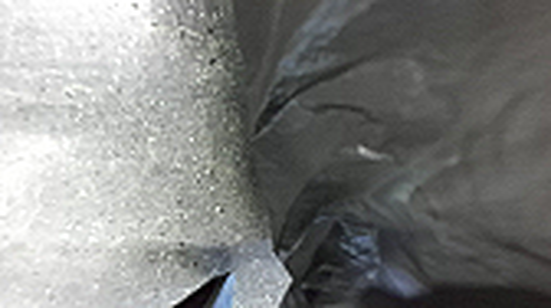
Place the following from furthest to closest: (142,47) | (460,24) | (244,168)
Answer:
(244,168) → (142,47) → (460,24)

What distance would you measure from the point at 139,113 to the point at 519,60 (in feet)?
0.479

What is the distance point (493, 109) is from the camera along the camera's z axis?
112 mm

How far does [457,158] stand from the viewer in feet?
0.374

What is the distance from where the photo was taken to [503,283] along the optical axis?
11.4 centimetres

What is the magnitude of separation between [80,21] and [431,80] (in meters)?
0.129

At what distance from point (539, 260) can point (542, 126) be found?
0.171 feet

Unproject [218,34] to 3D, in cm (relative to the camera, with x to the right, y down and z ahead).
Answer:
(-2.6, -5.4, 13.4)

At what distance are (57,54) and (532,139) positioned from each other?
18.1 cm

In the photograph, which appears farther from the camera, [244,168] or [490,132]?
[244,168]

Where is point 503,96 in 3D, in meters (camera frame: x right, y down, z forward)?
(0.085, -0.022, 0.111)

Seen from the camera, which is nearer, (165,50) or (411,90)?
(411,90)

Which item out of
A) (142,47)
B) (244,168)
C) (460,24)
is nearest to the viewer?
(460,24)

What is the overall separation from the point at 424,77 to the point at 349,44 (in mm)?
30

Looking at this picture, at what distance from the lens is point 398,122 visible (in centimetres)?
10.5

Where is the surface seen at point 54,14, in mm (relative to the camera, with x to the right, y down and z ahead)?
(-79, -50, 106)

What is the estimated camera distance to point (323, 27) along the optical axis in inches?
3.61

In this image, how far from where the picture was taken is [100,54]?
0.114 m

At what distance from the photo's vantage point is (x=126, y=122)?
12.1 cm

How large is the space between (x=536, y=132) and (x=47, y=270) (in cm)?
22.0

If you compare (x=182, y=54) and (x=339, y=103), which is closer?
(x=339, y=103)

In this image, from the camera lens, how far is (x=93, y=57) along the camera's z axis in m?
0.113

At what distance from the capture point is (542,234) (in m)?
0.116
